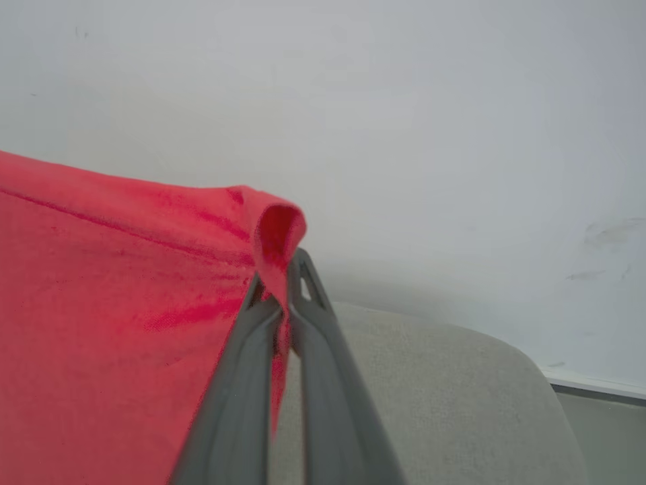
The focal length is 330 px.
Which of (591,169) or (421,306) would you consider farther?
(421,306)

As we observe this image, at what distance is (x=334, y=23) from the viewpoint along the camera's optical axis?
1.150 feet

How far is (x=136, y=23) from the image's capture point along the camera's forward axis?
0.345m

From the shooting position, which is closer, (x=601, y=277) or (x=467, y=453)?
(x=467, y=453)

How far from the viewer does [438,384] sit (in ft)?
1.336

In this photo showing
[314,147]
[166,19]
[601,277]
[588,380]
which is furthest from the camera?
[588,380]

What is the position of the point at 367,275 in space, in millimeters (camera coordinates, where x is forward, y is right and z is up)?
(603, 79, -59)

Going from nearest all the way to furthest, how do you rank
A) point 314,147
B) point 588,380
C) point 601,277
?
point 314,147, point 601,277, point 588,380

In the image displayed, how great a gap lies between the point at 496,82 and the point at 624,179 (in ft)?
0.770

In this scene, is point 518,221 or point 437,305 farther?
point 437,305

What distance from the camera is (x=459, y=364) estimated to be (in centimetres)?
44.1

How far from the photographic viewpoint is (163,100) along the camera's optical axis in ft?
1.315

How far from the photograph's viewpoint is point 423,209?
504 millimetres

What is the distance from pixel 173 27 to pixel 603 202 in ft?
1.968

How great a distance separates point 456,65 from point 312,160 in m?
0.197

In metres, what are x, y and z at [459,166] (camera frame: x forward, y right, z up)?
(0.458, 0.178, 0.100)

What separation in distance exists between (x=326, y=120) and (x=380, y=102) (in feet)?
0.221

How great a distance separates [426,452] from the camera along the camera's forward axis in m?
0.342

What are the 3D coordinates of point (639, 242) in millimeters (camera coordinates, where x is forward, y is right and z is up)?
(532, 472, 1)

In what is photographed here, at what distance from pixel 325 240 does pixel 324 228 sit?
2.6 centimetres

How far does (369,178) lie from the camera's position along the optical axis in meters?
0.473

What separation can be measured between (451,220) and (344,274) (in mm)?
196

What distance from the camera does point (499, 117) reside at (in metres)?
0.415
